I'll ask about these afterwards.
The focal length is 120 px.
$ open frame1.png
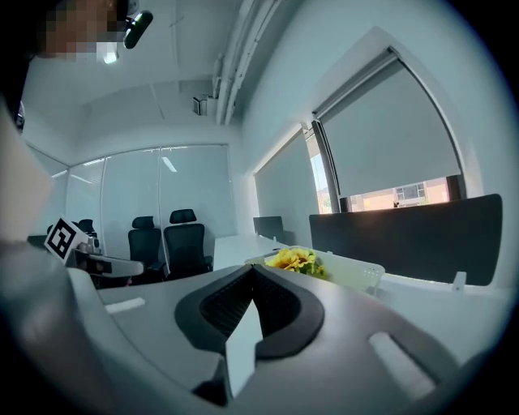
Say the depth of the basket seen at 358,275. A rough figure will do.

It's 237 millimeters away.

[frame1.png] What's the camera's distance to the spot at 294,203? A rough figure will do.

Depth: 1112 millimeters.

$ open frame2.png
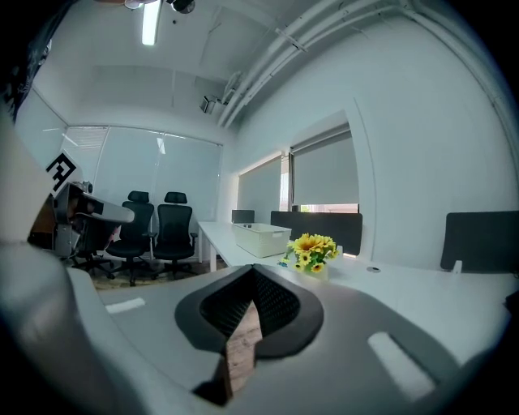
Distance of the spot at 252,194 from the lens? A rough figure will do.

Maybe 1933 millimeters.

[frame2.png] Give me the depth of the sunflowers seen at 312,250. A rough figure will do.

Looks like 336 millimeters.

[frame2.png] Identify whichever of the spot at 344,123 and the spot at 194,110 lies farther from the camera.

The spot at 194,110, by depth.

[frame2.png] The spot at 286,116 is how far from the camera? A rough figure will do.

I'd estimate 1184 millimeters.

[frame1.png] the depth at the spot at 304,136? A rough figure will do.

Approximately 876 millimeters.

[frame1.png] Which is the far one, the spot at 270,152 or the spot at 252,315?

The spot at 270,152 is farther.

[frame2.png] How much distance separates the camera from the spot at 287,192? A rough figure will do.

Looks like 1402 millimeters.

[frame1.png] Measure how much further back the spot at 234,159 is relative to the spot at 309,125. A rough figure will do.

by 1120 millimeters

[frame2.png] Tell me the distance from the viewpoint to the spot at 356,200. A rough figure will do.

That's 767 millimeters.

